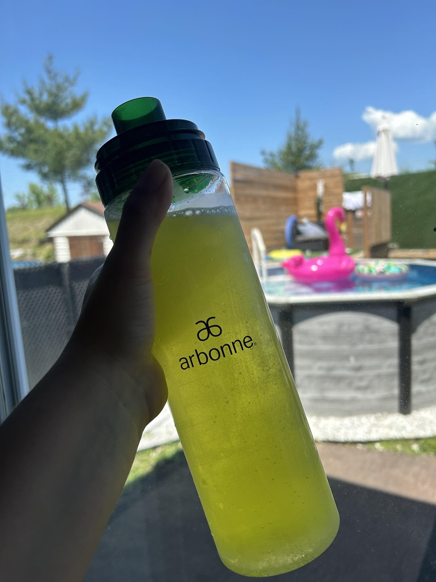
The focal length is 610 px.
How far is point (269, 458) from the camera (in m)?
0.32
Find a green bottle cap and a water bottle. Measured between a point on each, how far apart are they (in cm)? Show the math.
Green bottle cap: at (149, 147), depth ~ 30.4 cm
Water bottle: at (221, 355), depth ~ 30.8 cm
Difference in the image plane ~ 11.0 cm
Depth difference = 30.8 - 30.4 = 0.4 cm
Total distance = sqrt(difference in the image plane**2 + depth difference**2) = sqrt(11.0**2 + 0.4**2) = 11.0 cm
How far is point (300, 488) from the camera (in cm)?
31.9
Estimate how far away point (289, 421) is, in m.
0.32
